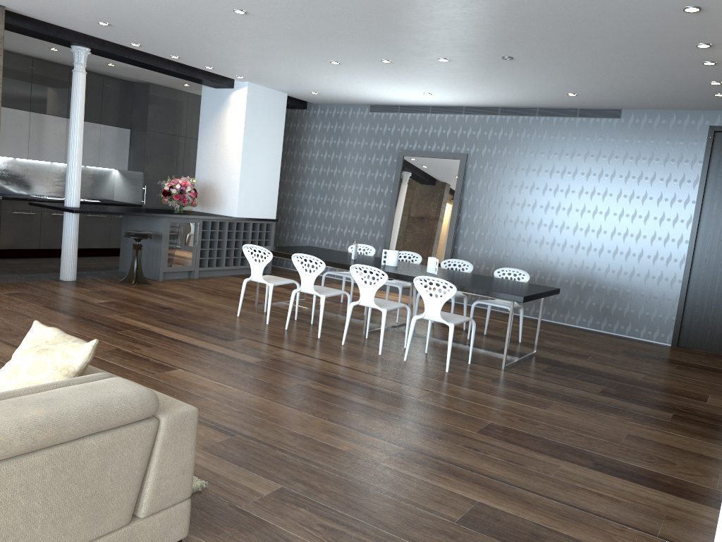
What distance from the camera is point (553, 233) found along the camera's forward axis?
29.1 ft

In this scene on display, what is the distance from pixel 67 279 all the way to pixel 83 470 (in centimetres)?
657

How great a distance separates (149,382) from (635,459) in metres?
3.32

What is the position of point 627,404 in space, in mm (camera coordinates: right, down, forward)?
(2217, 1113, 5209)

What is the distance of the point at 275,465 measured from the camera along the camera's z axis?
3.34 m

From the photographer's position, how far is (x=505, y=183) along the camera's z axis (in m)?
9.22

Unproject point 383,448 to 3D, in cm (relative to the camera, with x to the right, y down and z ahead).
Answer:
(13, 106, 373)

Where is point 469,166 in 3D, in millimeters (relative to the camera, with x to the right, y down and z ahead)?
(1647, -1594, 9517)

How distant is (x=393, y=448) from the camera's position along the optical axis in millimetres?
3746

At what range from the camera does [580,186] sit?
8636 millimetres

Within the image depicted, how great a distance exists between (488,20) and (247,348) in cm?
348

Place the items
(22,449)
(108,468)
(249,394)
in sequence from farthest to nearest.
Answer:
(249,394), (108,468), (22,449)

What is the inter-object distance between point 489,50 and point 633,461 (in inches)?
156

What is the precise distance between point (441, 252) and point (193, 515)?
288 inches

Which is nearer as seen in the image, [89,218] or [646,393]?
[646,393]

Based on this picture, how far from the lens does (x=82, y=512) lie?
206 centimetres

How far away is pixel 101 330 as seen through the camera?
18.7 ft

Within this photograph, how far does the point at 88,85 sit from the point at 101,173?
157cm

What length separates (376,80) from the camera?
27.1ft

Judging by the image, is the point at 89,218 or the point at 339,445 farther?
the point at 89,218

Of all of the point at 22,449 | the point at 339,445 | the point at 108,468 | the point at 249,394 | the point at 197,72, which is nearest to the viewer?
the point at 22,449

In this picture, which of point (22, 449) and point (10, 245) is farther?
point (10, 245)

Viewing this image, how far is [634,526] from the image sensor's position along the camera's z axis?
3.10 m
